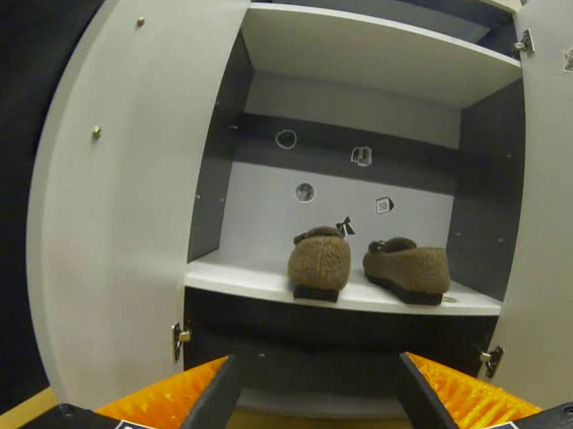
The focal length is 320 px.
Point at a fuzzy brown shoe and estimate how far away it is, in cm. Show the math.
Pixel: (320, 256)
Edge pixels: (288, 264), (349, 264)
Span in the image = 349 - 288 = 61 px
True span ~ 7.1 cm
Distance from the camera = focal length * true span / span in the image = 320 * 7.1 / 61 = 37.2 cm
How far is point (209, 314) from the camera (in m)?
0.645
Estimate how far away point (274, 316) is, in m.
0.659
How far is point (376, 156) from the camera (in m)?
0.683
